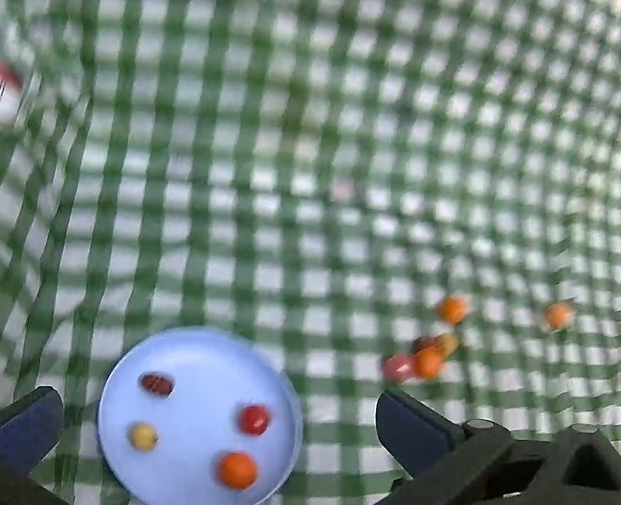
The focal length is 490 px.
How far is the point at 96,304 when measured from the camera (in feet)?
1.575

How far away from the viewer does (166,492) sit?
0.391m

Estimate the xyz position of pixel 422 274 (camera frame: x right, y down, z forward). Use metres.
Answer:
(0.161, 0.029, 0.675)

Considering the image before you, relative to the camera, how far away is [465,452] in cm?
8.6

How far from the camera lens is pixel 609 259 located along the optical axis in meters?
0.814

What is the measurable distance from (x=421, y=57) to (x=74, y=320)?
60.4cm

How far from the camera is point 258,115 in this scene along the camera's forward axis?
671 mm

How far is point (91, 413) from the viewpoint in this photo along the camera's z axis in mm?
400

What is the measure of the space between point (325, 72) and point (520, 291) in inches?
17.76

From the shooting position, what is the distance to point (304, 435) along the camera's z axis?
481 mm

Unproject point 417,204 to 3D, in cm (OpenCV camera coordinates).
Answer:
(17.4, -7.7, 76.0)

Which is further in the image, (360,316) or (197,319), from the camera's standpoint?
(360,316)

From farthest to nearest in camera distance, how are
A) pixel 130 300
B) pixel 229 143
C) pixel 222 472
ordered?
1. pixel 229 143
2. pixel 130 300
3. pixel 222 472

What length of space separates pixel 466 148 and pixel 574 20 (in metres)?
0.320

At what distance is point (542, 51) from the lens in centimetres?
70.0

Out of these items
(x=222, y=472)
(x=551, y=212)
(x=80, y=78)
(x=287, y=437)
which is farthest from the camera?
(x=551, y=212)

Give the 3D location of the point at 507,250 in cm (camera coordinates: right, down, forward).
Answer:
(33.4, -0.7, 76.7)

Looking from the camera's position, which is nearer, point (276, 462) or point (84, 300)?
point (276, 462)

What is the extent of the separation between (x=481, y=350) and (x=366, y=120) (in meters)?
0.372

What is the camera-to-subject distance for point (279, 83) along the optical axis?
653 mm

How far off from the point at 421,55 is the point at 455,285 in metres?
0.345

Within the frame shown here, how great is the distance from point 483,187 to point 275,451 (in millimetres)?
563

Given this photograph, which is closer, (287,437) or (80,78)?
(287,437)
